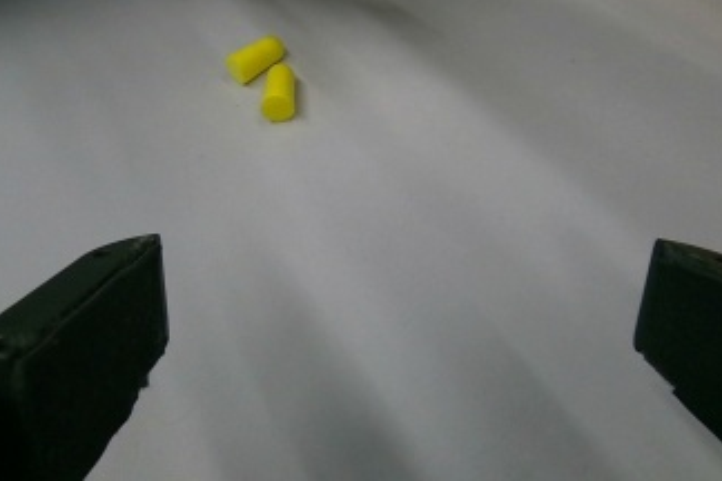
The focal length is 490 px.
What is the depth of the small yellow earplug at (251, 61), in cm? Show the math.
True size ≈ 2.5 cm
Edge pixels: (230, 72), (282, 46)
Size in the image = sqrt((282 - 230)^2 + (72 - 46)^2) = 58 px
Depth = focal length * true size / size in the image = 490 * 2.5 / 58 = 21.1 cm
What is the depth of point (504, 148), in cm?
16.5
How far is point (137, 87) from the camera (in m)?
0.21
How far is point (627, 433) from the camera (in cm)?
11.2
